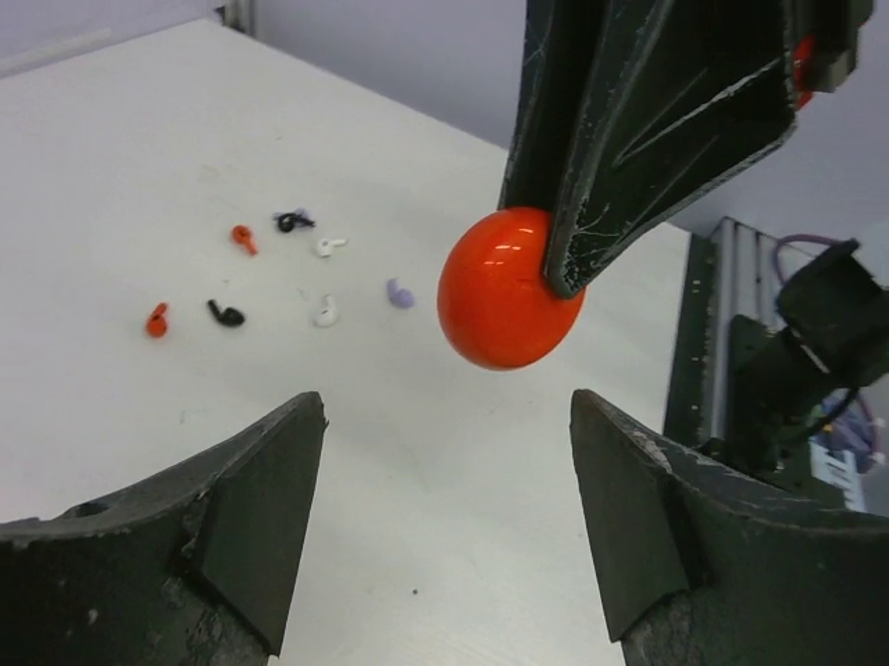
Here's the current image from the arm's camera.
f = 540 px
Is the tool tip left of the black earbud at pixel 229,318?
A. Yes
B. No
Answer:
B.
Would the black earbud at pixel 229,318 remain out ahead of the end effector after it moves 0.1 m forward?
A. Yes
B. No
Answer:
A.
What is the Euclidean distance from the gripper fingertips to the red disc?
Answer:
0.028 m
